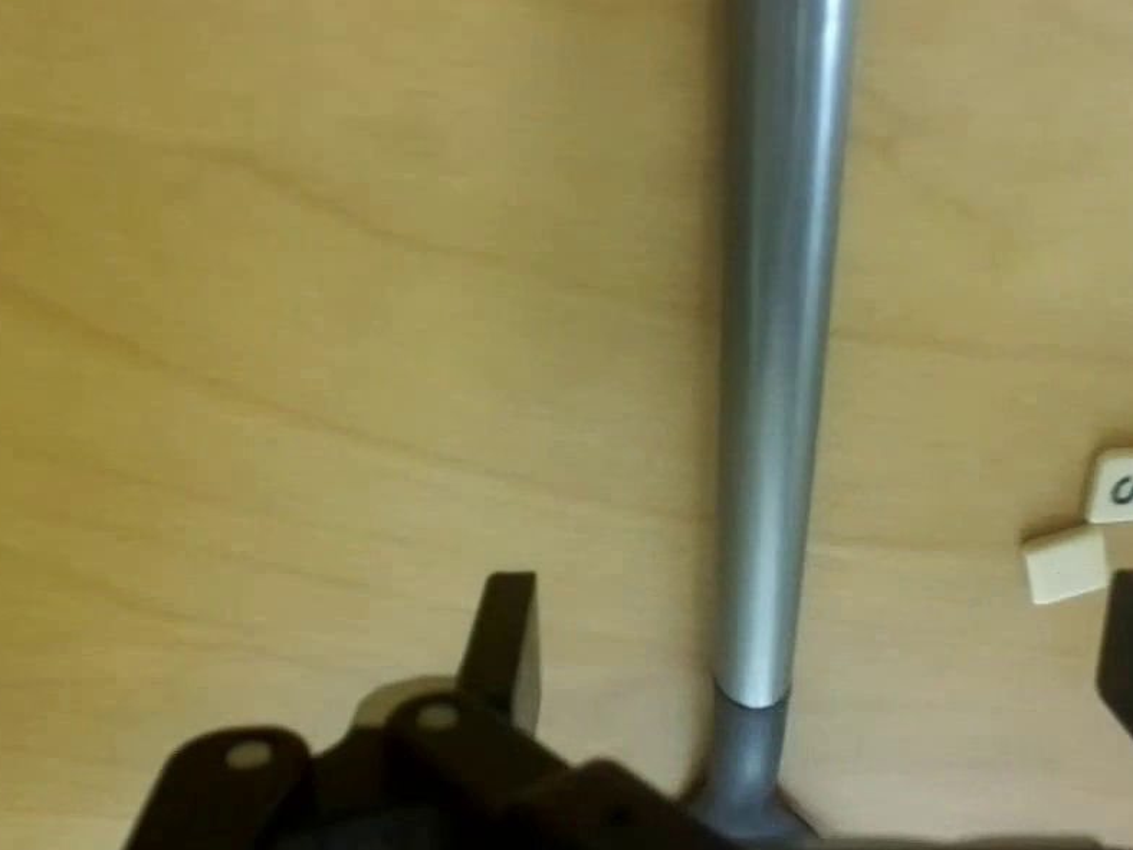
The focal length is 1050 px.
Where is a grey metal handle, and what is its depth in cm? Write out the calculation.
Position in the image: (778, 137)
Edge pixels: (723, 325), (827, 332)
Size in pixels = sqrt((827 - 723)**2 + (332 - 325)**2) = 104 px
Actual size ~ 2.1 cm
Distance = focal length * actual size / size in pixels = 1050 * 2.1 / 104 = 21.2 cm
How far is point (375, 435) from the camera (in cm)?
23.6
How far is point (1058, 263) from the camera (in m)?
0.221
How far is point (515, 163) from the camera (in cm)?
20.3
